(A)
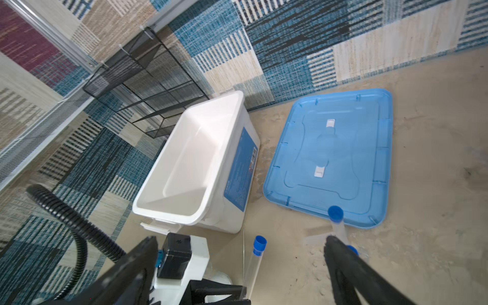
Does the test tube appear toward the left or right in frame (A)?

right

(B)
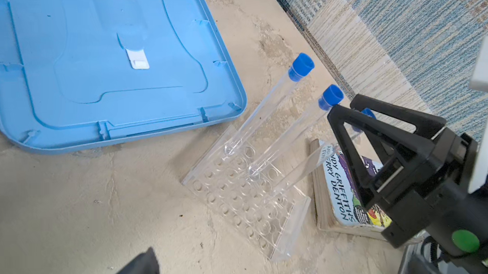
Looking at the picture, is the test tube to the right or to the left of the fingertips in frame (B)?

right

